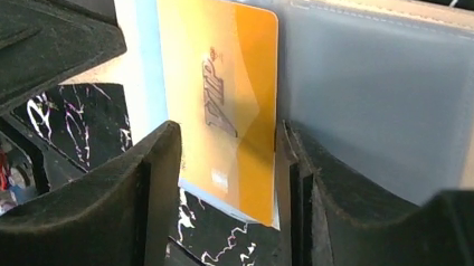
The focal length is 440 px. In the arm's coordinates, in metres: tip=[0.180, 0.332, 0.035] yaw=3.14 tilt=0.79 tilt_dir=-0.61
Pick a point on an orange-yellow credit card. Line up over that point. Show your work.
Orange-yellow credit card: at (219, 44)
Spot straight below the gripper: (248, 114)
Offset right in the picture ≈ -0.014 m
Offset up in the picture ≈ 0.023 m
Picture right, in the arm's axes = (cos(yaw), sin(yaw)) = (cos(3.14), sin(3.14)) = (-1.000, 0.002)
Picture up, in the arm's axes = (-sin(yaw), cos(yaw)) = (-0.002, -1.000)
Move = offset right × picture right + offset up × picture up = -0.014 × (-1.000, 0.002) + 0.023 × (-0.002, -1.000) = (0.014, -0.023) m
Goal = tip + move = (0.180, 0.332) + (0.014, -0.023) = (0.194, 0.309) m
Distance to move = √(0.014² + (-0.023)²) = 0.027 m
Lined up already (within 0.02 m)? 0.027 ≥ 0.02, so no
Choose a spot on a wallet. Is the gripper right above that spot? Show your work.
Wallet: at (427, 96)
Spot straight below the gripper: (248, 114)
Offset right in the picture ≈ 0.058 m
Offset up in the picture ≈ 0.027 m
Picture right, in the arm's axes = (cos(yaw), sin(yaw)) = (cos(3.14), sin(3.14)) = (-1.000, 0.002)
Picture up, in the arm's axes = (-sin(yaw), cos(yaw)) = (-0.002, -1.000)
Move = offset right × picture right + offset up × picture up = 0.058 × (-1.000, 0.002) + 0.027 × (-0.002, -1.000) = (-0.058, -0.027) m
Goal = tip + move = (0.180, 0.332) + (-0.058, -0.027) = (0.122, 0.305) m
Distance to move = √((-0.058)² + (-0.027)²) = 0.064 m
Lined up (within 0.02 m)? 0.064 ≥ 0.02, so no
